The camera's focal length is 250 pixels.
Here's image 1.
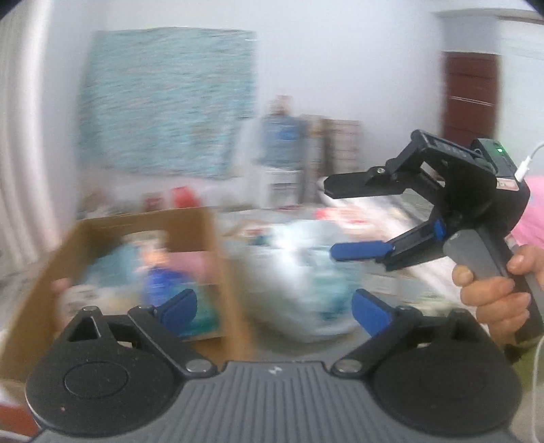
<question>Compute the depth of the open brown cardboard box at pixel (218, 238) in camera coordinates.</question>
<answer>0.408 m</answer>
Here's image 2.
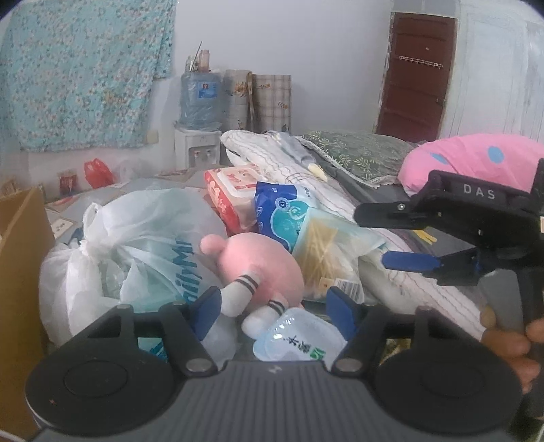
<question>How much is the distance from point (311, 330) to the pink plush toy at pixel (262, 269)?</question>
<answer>0.072 m</answer>
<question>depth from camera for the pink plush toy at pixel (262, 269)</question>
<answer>0.231 m</answer>
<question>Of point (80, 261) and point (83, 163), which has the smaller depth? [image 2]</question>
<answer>point (80, 261)</answer>
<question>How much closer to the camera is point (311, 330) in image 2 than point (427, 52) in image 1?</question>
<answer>1.757 m</answer>
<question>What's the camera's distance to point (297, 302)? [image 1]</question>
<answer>0.346 m</answer>
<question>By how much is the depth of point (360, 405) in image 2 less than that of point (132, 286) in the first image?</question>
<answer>0.328 m</answer>
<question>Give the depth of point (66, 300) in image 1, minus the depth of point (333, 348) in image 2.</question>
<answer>0.107 m</answer>
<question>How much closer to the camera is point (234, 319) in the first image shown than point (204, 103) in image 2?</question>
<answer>1.185 m</answer>
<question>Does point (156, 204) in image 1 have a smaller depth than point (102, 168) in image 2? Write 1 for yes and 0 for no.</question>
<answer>0</answer>
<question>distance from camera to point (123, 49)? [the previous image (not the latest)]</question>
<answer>1.236 m</answer>
